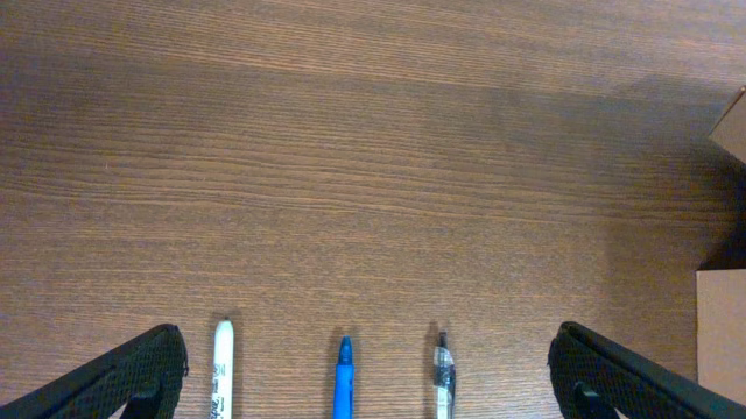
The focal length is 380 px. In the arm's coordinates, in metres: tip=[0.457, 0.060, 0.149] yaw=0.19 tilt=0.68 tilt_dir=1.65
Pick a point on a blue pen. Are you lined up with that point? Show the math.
Blue pen: pixel (345, 385)
Spot straight below the gripper: (351, 313)
Offset right in the picture ≈ -0.003 m
Offset up in the picture ≈ -0.042 m
Picture right, in the arm's axes = (cos(yaw), sin(yaw)) = (cos(0.19), sin(0.19)) = (0.982, 0.189)
Picture up, in the arm's axes = (-sin(yaw), cos(yaw)) = (-0.189, 0.982)
Move = offset right * picture right + offset up * picture up = -0.003 * (0.982, 0.189) + (-0.042) * (-0.189, 0.982) = (0.005, -0.042) m
Target = tip + move = (0.457, 0.060) + (0.005, -0.042) = (0.462, 0.018) m
Distance to move = sqrt(0.005^2 + (-0.042)^2) = 0.042 m
Lined up (within 0.02 m)? 0.042 >= 0.02, so no
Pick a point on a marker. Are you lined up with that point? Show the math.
Marker: pixel (224, 377)
Spot straight below the gripper: (351, 313)
Offset right in the picture ≈ -0.075 m
Offset up in the picture ≈ -0.037 m
Picture right, in the arm's axes = (cos(yaw), sin(yaw)) = (cos(0.19), sin(0.19)) = (0.982, 0.189)
Picture up, in the arm's axes = (-sin(yaw), cos(yaw)) = (-0.189, 0.982)
Move = offset right * picture right + offset up * picture up = -0.075 * (0.982, 0.189) + (-0.037) * (-0.189, 0.982) = (-0.067, -0.051) m
Target = tip + move = (0.457, 0.060) + (-0.067, -0.051) = (0.390, 0.009) m
Distance to move = sqrt((-0.067)^2 + (-0.051)^2) = 0.084 m
Lined up (within 0.02 m)? 0.084 >= 0.02, so no
